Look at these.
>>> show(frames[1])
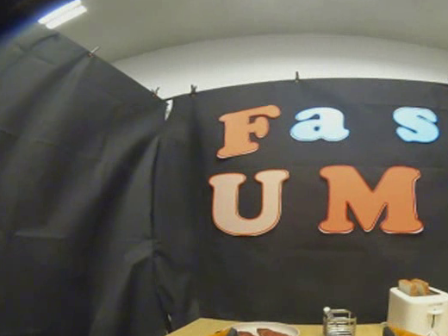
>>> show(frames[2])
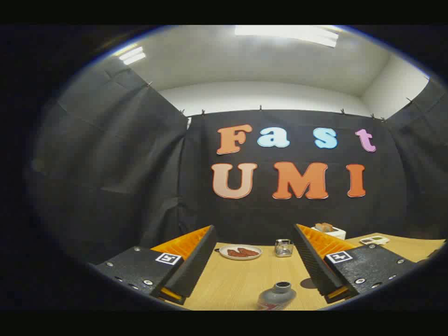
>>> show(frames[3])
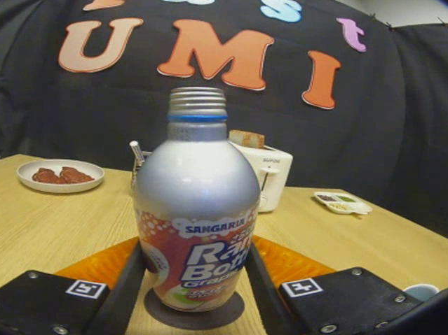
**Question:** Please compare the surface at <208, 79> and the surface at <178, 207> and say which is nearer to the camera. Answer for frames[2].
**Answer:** The surface at <178, 207>

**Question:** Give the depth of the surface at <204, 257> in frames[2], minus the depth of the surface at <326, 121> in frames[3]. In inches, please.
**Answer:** -27.7 inches

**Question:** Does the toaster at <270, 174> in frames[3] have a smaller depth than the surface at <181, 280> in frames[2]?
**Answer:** Nope

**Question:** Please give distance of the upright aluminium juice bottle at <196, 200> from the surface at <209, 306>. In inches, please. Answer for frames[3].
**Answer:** 3.9 inches

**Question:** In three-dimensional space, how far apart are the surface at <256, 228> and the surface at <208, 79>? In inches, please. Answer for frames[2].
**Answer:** 94.5 inches

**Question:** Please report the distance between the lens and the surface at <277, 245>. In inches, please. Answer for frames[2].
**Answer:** 24.2 inches

